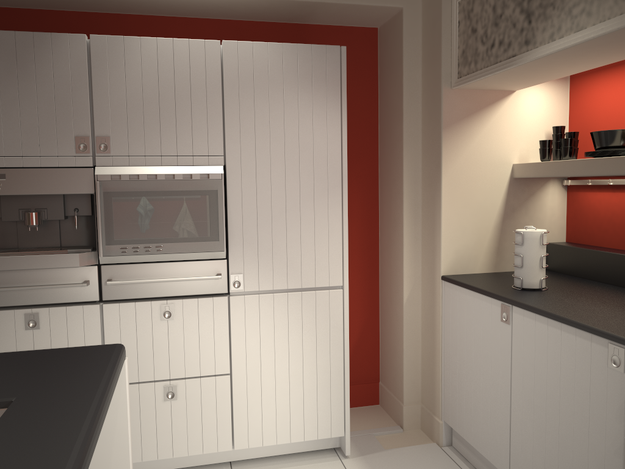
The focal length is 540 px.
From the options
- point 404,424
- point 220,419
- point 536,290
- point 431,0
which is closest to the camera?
point 536,290

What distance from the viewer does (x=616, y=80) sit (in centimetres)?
288

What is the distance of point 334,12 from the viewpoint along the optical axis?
130 inches

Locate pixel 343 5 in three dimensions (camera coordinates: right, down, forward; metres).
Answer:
(0.18, -1.33, 3.17)

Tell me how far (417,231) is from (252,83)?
136 centimetres

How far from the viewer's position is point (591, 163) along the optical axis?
2.56 metres

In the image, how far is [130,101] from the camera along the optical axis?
103 inches

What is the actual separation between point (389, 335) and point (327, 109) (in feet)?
5.30

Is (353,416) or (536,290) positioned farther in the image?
(353,416)

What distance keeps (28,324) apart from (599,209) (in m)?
3.05

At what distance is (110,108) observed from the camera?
261 cm

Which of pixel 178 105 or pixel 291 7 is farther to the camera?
pixel 291 7

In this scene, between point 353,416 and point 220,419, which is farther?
point 353,416

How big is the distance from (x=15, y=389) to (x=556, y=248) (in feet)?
9.34

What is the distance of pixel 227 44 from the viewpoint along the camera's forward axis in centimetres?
271

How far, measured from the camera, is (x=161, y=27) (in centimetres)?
332

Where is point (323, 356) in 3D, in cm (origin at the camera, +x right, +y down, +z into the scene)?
(6, 69, 296)

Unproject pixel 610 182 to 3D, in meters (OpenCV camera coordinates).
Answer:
(1.59, -0.26, 2.89)

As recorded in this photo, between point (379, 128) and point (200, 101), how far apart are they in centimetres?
141

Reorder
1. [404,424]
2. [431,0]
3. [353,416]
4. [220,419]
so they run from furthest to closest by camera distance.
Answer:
[353,416] → [404,424] → [431,0] → [220,419]

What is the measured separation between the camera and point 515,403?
2466mm

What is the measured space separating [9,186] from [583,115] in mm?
3073

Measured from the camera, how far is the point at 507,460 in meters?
2.54
